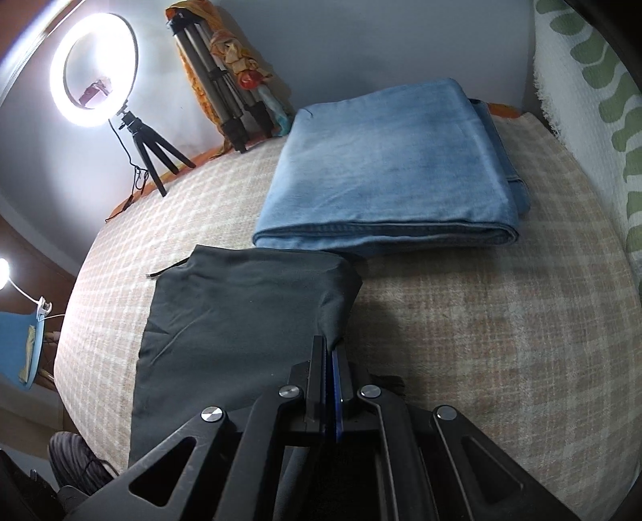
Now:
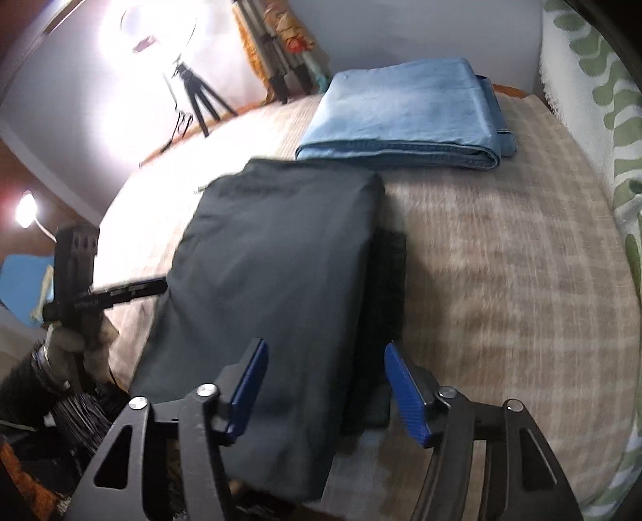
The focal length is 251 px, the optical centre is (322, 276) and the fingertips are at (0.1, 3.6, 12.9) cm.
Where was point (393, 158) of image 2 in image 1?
[380, 247]
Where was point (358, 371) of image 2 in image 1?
out of view
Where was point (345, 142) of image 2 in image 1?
[314, 226]
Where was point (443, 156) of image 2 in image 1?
[447, 238]
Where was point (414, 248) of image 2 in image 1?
[414, 390]
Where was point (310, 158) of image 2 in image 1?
[269, 249]
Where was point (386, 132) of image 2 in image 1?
[368, 204]
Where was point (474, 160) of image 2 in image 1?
[487, 239]
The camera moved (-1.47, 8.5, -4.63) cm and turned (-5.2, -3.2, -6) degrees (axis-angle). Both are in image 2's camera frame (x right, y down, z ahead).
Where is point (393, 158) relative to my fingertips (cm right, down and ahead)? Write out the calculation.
In image 1: (380, 247)
Lens distortion: too large to triangulate
Depth by eye: about 22.4 cm
Right of the camera: about 7.1 cm
Down from the camera: about -11.9 cm
From the fingertips = (right, down, depth) - fingertips = (7.1, -11.9, 22.4) - (0.1, 3.6, 12.9) = (7.0, -15.5, 9.5) cm
If I closed now, would that point be between the fingertips? no
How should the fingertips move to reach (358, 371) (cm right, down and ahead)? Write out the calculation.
In image 1: out of view, so can't triangulate
Depth by eye: about 13.6 cm
Right of the camera: about 2.1 cm
Down from the camera: about 5.4 cm
From the fingertips = (right, down, depth) - fingertips = (2.1, 5.4, 13.6) - (0.1, 3.6, 12.9) = (2.0, 1.8, 0.7) cm
If I closed now, would that point be between the fingertips? no
